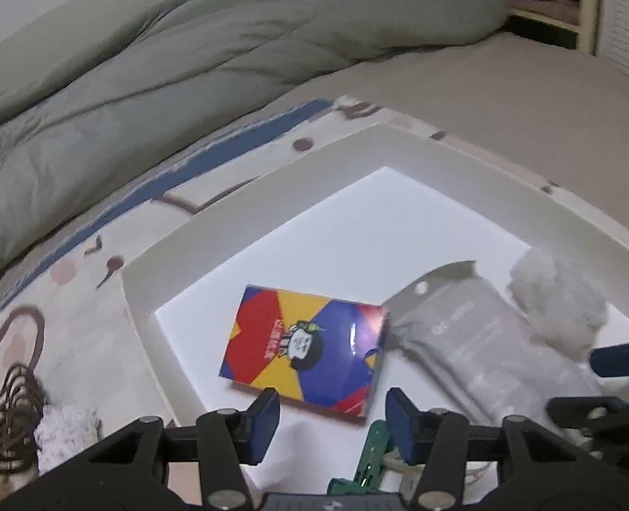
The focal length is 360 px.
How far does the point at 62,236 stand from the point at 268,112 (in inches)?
14.29

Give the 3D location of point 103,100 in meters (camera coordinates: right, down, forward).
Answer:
(-0.338, -0.265, 0.463)

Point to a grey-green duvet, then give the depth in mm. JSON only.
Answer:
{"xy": [142, 86], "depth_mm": 481}

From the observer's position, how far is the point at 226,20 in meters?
0.557

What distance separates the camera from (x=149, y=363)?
17.4cm

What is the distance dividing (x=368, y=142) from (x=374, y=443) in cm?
26.3

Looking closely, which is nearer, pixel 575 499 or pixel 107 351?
pixel 575 499

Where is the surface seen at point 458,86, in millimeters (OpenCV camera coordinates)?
(241, -303, 532)

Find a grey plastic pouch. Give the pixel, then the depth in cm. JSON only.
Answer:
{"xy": [480, 348], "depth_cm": 17.1}

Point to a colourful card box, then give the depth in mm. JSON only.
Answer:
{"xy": [307, 348], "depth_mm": 188}

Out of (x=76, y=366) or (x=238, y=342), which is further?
(x=76, y=366)

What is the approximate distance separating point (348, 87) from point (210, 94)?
23.0cm

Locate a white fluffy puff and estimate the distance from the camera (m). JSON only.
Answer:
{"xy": [561, 300], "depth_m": 0.178}

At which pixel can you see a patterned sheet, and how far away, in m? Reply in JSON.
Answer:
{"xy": [71, 309], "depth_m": 0.273}

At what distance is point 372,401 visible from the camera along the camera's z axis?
18.3 cm

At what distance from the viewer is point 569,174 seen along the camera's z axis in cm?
32.7

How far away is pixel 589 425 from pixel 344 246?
20.9cm

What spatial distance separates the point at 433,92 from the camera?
520 millimetres

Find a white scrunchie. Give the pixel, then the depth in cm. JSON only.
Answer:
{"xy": [66, 433], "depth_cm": 16.5}

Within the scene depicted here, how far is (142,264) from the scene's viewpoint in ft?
0.809

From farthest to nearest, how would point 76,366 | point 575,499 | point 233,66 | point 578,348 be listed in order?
point 233,66 → point 76,366 → point 578,348 → point 575,499

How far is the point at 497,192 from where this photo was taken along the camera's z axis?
25.5 centimetres

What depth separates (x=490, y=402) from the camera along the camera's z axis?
15.5 cm
